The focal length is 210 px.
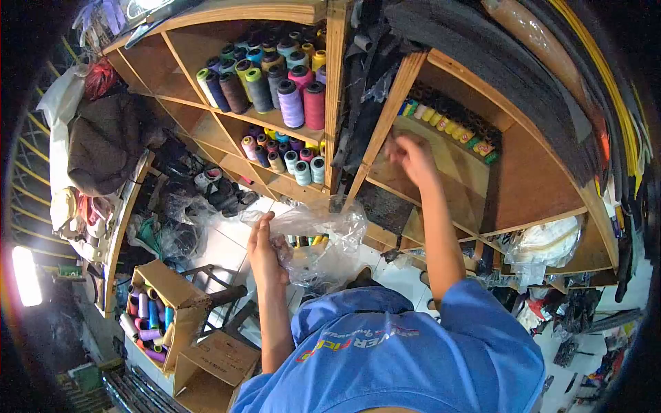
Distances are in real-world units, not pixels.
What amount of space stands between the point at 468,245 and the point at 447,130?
1.288ft

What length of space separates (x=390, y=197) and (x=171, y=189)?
1.333m

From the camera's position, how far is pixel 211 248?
1.439 meters

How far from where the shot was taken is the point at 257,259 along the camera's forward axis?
317mm

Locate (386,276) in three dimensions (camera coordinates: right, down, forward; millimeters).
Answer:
(330, 415, 1289)

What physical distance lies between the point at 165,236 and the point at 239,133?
3.282ft

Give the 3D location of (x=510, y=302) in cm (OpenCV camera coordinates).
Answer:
(95.8, 49.4, 77.8)

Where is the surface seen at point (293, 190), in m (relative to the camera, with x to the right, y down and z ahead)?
(-0.209, -0.107, 1.050)

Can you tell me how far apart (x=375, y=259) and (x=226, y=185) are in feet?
3.900

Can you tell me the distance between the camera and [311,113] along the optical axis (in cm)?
37.3

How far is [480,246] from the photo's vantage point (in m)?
0.606

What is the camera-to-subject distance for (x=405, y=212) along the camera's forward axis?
0.711 meters

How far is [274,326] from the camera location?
31.4 cm

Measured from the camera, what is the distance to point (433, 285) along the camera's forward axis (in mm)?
364

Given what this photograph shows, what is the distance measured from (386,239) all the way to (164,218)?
1.401m

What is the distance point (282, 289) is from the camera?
33.2cm

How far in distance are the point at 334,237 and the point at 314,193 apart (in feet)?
1.215

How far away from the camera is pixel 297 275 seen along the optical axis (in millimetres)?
651
